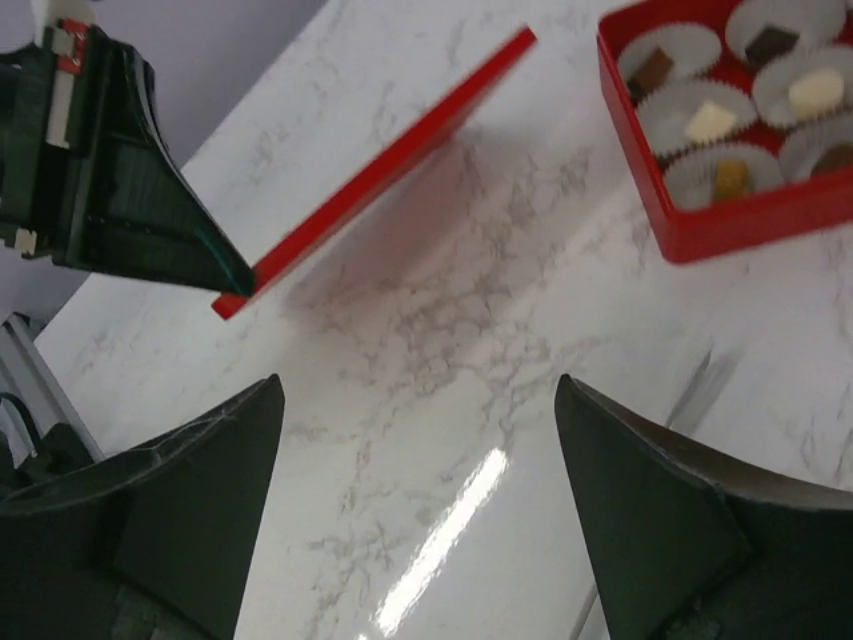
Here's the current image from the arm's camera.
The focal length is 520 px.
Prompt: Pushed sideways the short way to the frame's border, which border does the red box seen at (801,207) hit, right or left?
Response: Right

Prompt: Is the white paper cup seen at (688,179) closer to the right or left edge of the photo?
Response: Right

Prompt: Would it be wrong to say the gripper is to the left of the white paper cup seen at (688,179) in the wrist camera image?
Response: No

